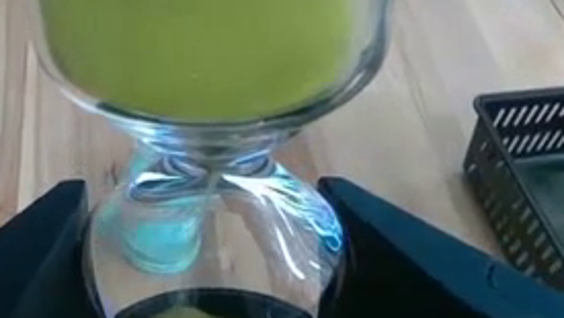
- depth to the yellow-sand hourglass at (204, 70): 3 in
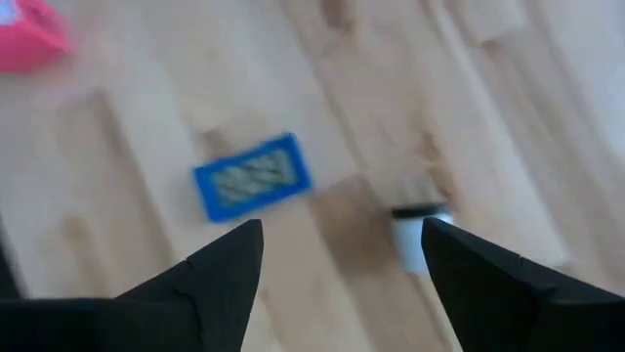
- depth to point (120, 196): 8 in
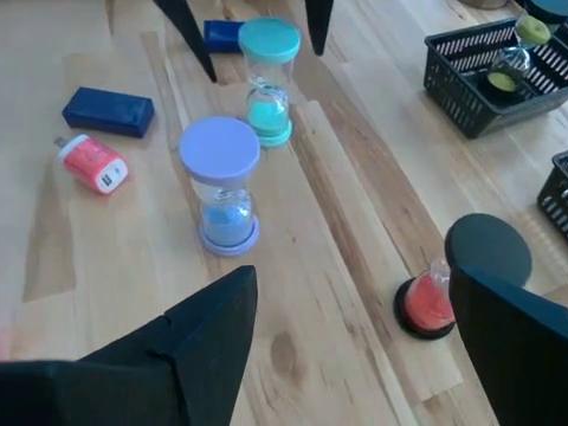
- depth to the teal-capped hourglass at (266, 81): 12 in
